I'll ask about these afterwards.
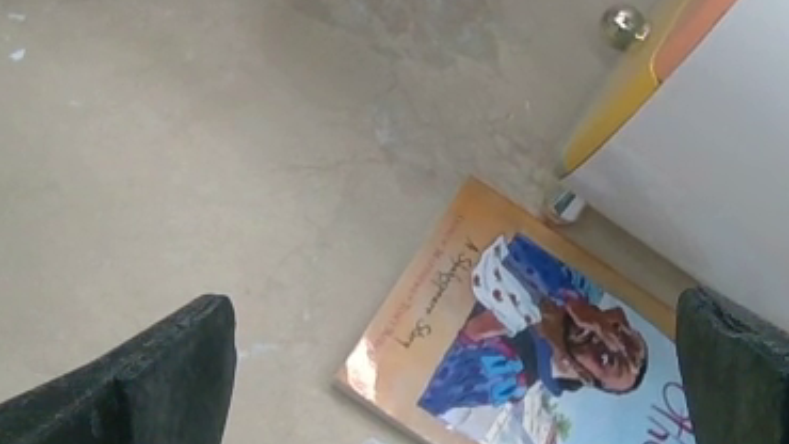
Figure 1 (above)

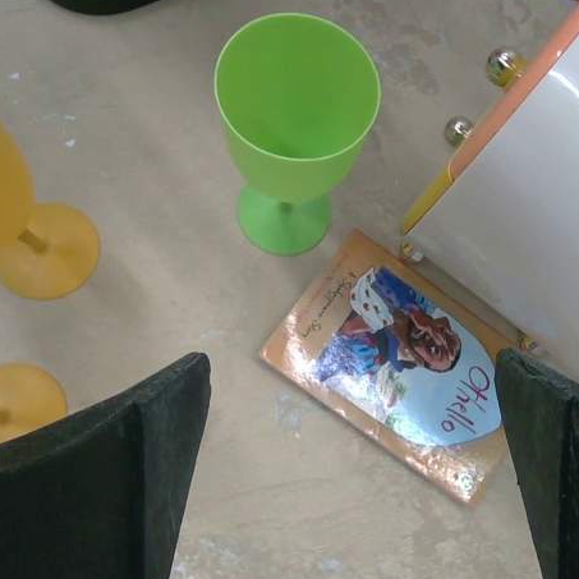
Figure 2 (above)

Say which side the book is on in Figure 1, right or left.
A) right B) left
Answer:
A
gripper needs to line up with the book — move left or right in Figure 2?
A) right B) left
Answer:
A
